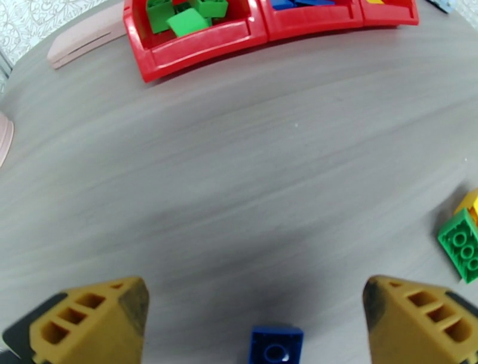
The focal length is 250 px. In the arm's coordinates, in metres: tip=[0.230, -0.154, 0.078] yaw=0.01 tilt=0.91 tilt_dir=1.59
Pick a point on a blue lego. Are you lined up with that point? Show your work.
Blue lego: pixel (274, 345)
Where the gripper would land if lowered vertically: (253, 291)
Gap right in the image ≈ 0.013 m
Gap up in the image ≈ -0.035 m
Image right, in the arm's axes = (cos(yaw), sin(yaw)) = (cos(0.01), sin(0.01)) = (1.000, 0.010)
Image up, in the arm's axes = (-sin(yaw), cos(yaw)) = (-0.010, 1.000)
Move = gap right · image right + gap up · image up = 0.013 · (1.000, 0.010) + (-0.035) · (-0.010, 1.000) = (0.013, -0.035) m
New position = tip + move = (0.230, -0.154) + (0.013, -0.035) = (0.243, -0.189) m
Distance to move = √(0.013² + (-0.035)²) = 0.037 m
Lined up (within 0.02 m)? 0.037 ≥ 0.02, so no
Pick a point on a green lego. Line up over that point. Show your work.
Green lego: pixel (205, 9)
Where the gripper would land if lowered vertically: (253, 291)
Gap right in the image ≈ -0.048 m
Gap up in the image ≈ 0.251 m
Image right, in the arm's axes = (cos(yaw), sin(yaw)) = (cos(0.01), sin(0.01)) = (1.000, 0.010)
Image up, in the arm's axes = (-sin(yaw), cos(yaw)) = (-0.010, 1.000)
Move = gap right · image right + gap up · image up = -0.048 · (1.000, 0.010) + 0.251 · (-0.010, 1.000) = (-0.051, 0.251) m
New position = tip + move = (0.230, -0.154) + (-0.051, 0.251) = (0.179, 0.097) m
Distance to move = √((-0.051)² + 0.251²) = 0.256 m
Lined up before the move (within 0.02 m)? 0.256 ≥ 0.02, so no
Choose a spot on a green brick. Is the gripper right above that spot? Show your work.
Green brick: pixel (188, 21)
Where the gripper would land if lowered vertically: (253, 291)
Gap right in the image ≈ -0.063 m
Gap up in the image ≈ 0.229 m
Image right, in the arm's axes = (cos(yaw), sin(yaw)) = (cos(0.01), sin(0.01)) = (1.000, 0.010)
Image up, in the arm's axes = (-sin(yaw), cos(yaw)) = (-0.010, 1.000)
Move = gap right · image right + gap up · image up = -0.063 · (1.000, 0.010) + 0.229 · (-0.010, 1.000) = (-0.065, 0.228) m
New position = tip + move = (0.230, -0.154) + (-0.065, 0.228) = (0.165, 0.074) m
Distance to move = √((-0.065)² + 0.228²) = 0.237 m
Lined up (within 0.02 m)? 0.237 ≥ 0.02, so no
